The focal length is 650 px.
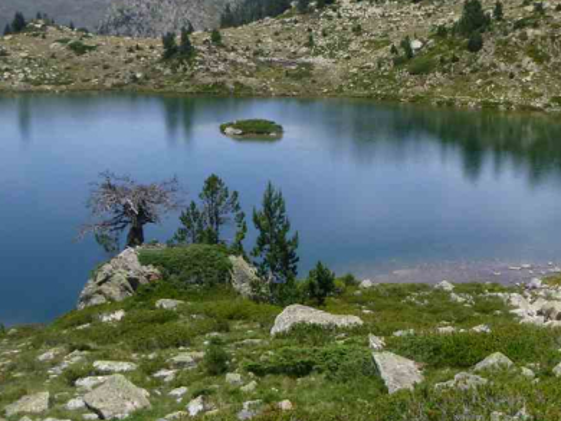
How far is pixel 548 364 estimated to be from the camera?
1630 cm

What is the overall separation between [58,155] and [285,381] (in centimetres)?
6867

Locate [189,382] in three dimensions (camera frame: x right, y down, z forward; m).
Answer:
(-2.22, 4.56, 19.40)

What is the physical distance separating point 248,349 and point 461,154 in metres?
57.3

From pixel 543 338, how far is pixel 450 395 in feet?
23.7

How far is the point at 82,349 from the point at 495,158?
5603 centimetres

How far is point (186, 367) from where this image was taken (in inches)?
835

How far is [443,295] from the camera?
34.6 meters

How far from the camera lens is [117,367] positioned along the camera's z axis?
70.6 feet

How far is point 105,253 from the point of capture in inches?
1867

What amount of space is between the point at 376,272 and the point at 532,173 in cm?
3032

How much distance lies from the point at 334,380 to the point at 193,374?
15.2 feet

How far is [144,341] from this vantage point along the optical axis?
970 inches

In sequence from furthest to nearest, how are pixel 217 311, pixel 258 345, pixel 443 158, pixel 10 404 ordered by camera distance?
pixel 443 158, pixel 217 311, pixel 258 345, pixel 10 404

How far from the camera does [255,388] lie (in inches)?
693

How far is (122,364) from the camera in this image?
21.7 m

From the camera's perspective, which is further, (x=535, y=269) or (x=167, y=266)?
(x=535, y=269)

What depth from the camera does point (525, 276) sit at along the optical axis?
39012mm

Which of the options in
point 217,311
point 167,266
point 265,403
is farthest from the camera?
point 167,266

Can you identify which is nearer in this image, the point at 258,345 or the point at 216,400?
the point at 216,400

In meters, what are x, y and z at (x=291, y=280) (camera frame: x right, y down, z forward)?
(0.81, 3.45, 34.14)

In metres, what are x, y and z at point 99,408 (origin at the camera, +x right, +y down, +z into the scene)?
(-4.01, 4.57, 17.57)
